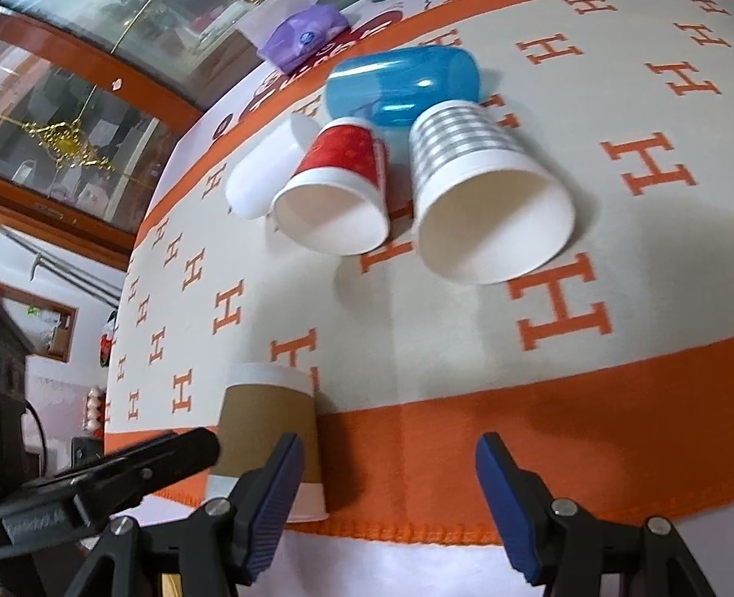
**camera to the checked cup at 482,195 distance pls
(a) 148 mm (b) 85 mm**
(a)

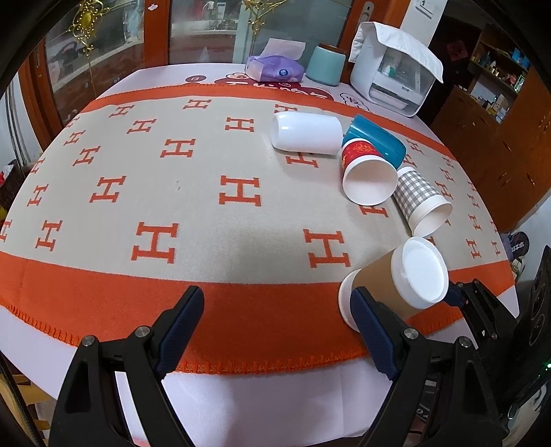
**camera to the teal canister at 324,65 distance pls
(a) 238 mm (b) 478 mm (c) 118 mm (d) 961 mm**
(b)

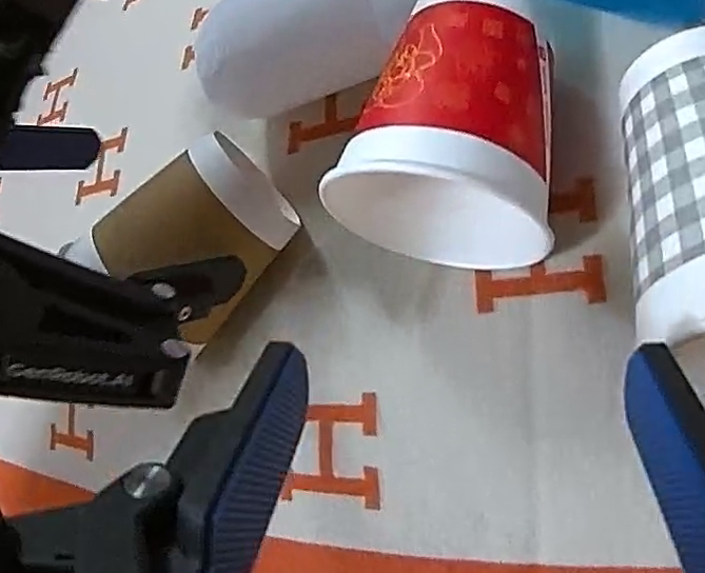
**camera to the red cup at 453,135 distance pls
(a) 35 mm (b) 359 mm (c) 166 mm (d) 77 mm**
(c)

